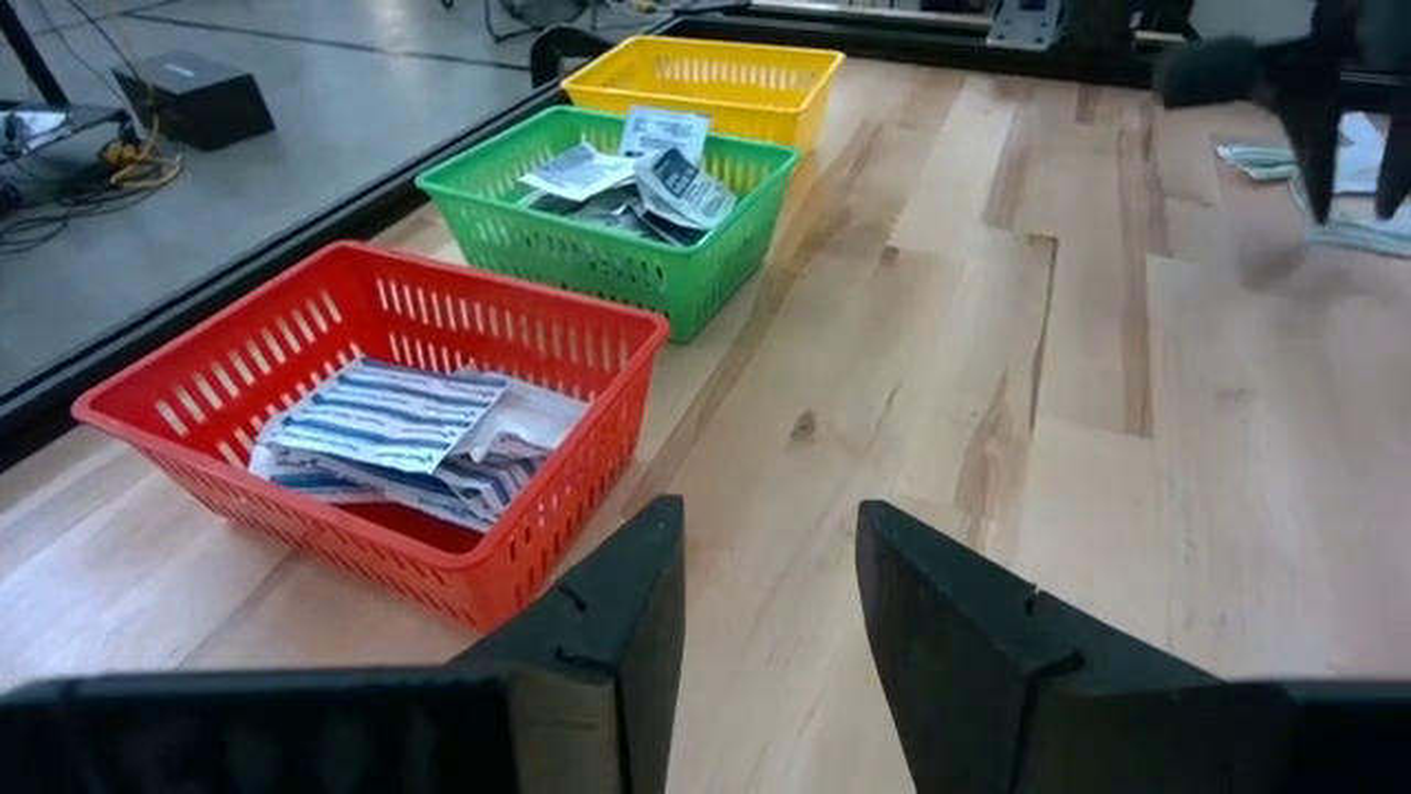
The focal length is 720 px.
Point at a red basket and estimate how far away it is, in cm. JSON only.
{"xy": [419, 312], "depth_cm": 28.7}
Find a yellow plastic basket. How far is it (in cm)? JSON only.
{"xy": [757, 87], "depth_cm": 49.2}
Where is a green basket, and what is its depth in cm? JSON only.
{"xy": [525, 243], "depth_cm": 33.2}
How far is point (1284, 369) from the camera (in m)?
0.31
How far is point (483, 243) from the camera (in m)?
0.34
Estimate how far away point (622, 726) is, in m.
0.07
